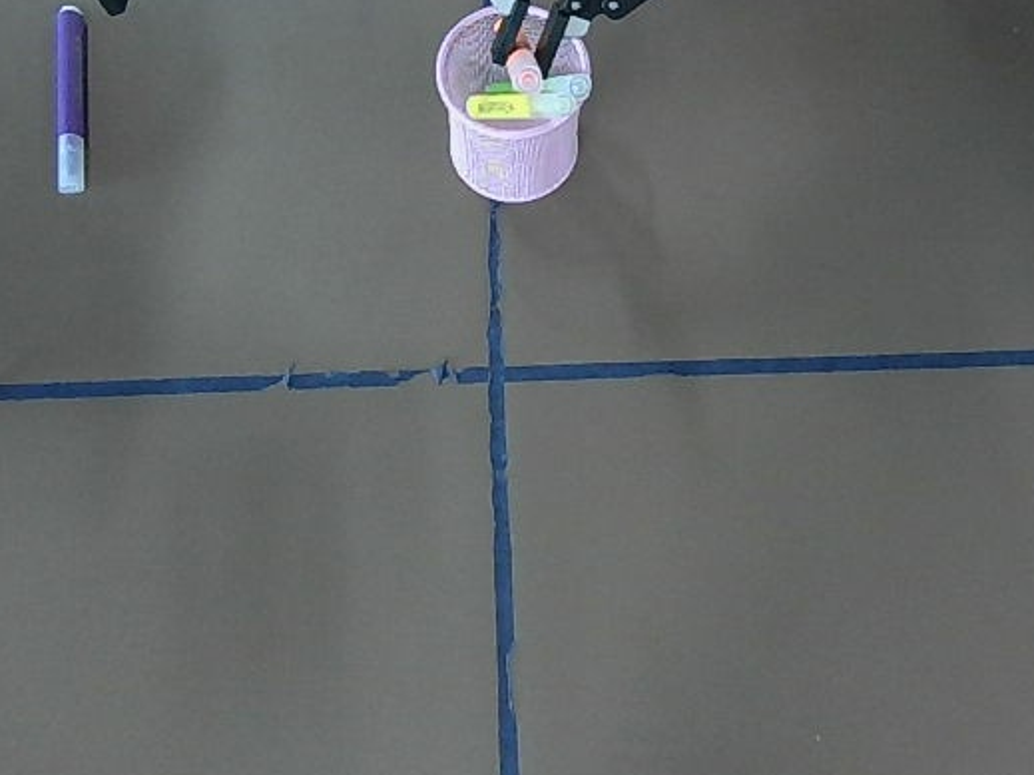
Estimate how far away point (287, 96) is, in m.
0.91
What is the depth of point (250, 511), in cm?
79.3
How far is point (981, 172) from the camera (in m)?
0.91
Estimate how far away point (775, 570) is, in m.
0.79
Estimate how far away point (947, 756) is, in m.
0.76
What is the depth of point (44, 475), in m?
0.80
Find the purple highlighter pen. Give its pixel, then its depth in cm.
(72, 72), 89.5 cm
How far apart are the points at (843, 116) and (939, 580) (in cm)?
30.5
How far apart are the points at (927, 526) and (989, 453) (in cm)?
6.1
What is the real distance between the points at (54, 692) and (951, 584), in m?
0.51
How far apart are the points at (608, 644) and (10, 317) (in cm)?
41.1
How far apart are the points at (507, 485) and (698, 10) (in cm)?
35.0
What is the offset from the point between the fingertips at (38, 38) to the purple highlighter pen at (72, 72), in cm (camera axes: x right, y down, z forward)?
-7.8, -0.9, 24.9
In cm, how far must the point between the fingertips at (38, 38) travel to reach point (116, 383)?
25.3
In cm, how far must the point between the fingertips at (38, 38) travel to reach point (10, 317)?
26.1
